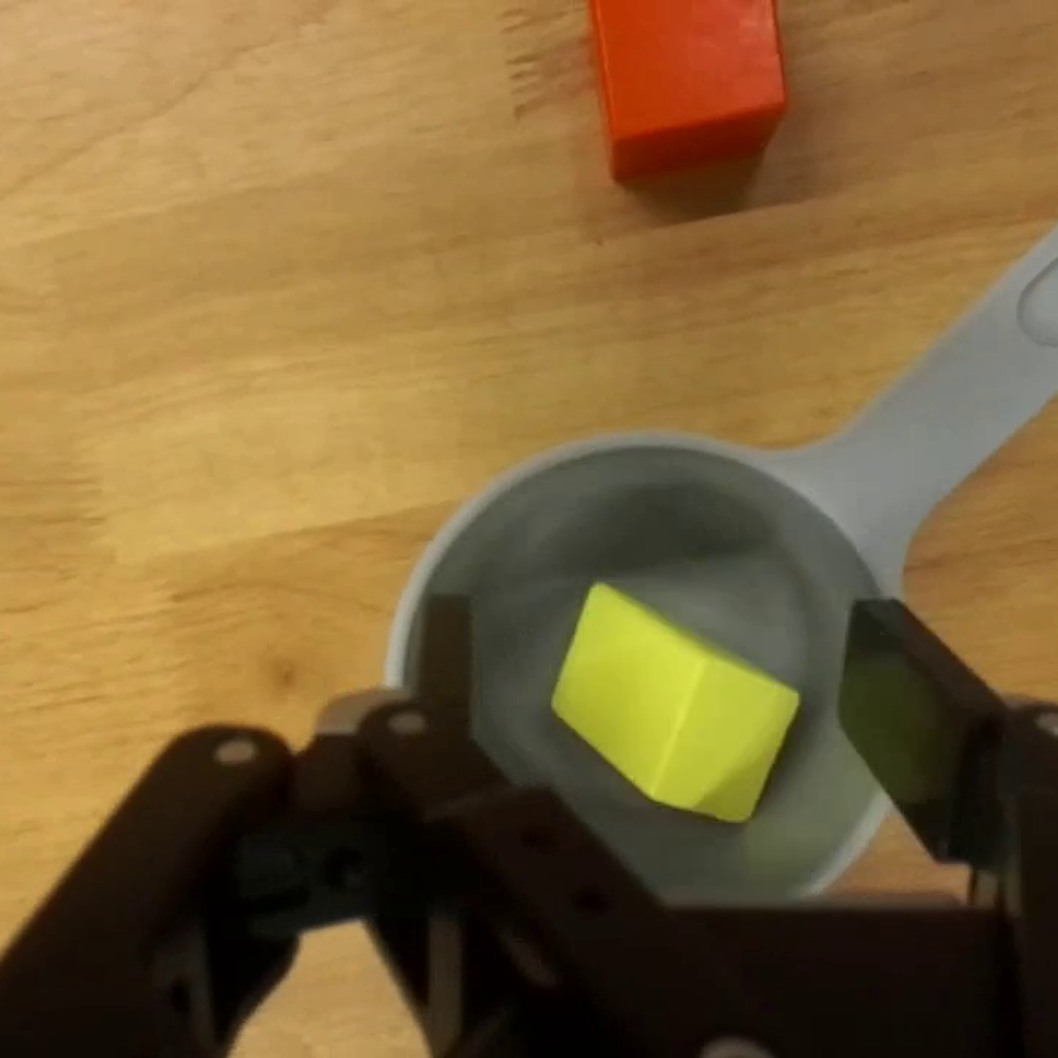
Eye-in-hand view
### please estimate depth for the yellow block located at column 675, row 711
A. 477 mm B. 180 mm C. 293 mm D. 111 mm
B

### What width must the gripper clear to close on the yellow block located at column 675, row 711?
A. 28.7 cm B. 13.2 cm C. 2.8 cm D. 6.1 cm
C

